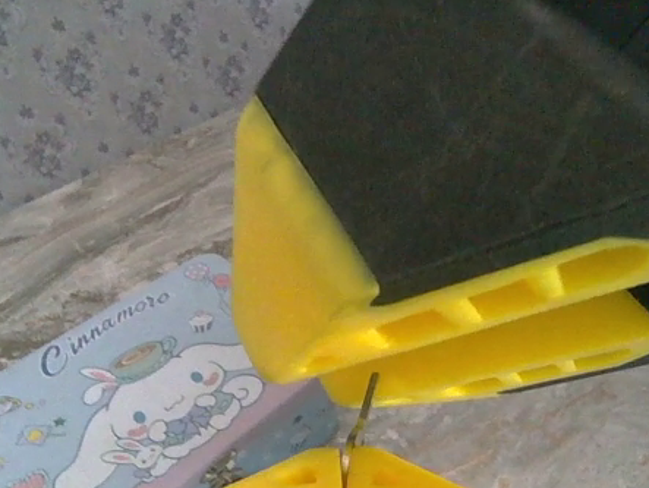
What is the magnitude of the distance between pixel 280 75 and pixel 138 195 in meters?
0.531

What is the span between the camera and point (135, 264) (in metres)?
0.494

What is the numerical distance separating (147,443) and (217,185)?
1.121 feet

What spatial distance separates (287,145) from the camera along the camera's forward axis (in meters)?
0.072

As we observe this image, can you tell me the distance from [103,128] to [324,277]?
0.611 m

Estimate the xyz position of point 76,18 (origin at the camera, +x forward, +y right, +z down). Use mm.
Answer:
(555, -235, -214)

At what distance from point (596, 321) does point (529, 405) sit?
0.956 ft

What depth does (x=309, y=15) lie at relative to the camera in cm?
7.6

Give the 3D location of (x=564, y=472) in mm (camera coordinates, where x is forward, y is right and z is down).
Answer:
(324, 139, 132)

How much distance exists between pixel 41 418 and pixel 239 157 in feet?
0.879

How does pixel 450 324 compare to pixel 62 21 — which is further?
pixel 62 21

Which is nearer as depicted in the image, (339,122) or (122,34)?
(339,122)

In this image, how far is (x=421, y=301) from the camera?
2.41 inches

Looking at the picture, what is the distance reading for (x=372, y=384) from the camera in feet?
0.356

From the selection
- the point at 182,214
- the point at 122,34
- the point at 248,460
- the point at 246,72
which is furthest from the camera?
the point at 246,72

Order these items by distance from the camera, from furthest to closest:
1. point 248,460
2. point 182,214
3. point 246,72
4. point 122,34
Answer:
point 246,72 → point 122,34 → point 182,214 → point 248,460

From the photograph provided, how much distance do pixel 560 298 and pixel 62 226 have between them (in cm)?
55.3

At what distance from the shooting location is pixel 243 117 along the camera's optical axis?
3.05 inches

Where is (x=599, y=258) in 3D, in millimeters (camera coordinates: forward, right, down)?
(60, 29, 2)

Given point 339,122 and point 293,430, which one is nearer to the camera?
point 339,122

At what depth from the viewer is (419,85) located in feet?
0.210

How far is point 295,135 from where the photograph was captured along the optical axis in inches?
2.81

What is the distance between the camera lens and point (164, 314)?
34.0 centimetres
